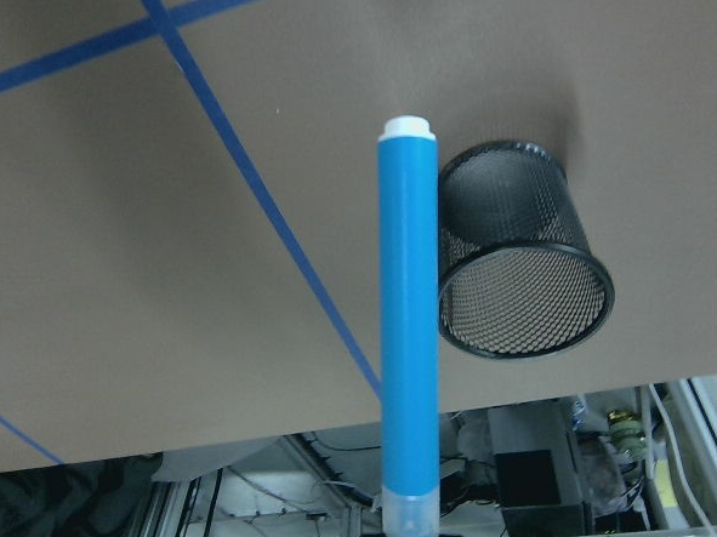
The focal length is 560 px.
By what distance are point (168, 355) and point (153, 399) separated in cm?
7.2

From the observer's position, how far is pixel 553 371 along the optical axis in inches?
18.43

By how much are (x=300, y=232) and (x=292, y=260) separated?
27mm

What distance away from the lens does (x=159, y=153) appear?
0.345 meters

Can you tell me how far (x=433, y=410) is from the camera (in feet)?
0.451

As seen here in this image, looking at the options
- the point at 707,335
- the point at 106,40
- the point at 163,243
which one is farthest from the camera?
the point at 707,335

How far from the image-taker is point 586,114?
31.3 cm

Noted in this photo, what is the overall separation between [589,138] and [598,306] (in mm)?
103

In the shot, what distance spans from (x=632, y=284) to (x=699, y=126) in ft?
0.407

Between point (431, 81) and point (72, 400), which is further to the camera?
point (72, 400)

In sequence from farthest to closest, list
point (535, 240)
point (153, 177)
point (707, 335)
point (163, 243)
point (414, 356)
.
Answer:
point (707, 335)
point (163, 243)
point (153, 177)
point (535, 240)
point (414, 356)

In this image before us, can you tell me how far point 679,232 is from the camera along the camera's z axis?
0.365 m

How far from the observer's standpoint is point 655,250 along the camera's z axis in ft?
1.235

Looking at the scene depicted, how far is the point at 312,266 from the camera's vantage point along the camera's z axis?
401mm

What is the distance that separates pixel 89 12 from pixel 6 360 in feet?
1.134

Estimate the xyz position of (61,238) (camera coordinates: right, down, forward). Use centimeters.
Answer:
(-21.0, -2.1, 39.6)

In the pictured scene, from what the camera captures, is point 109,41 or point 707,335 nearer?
point 109,41

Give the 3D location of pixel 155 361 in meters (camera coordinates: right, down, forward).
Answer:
(-0.175, 0.081, 0.487)

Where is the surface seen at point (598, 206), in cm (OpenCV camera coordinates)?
(15.3, -3.9, 35.4)

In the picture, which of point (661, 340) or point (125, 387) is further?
point (125, 387)

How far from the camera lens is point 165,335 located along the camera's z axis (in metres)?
0.462

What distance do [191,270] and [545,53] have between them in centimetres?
27.6

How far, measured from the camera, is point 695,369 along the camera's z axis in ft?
1.505
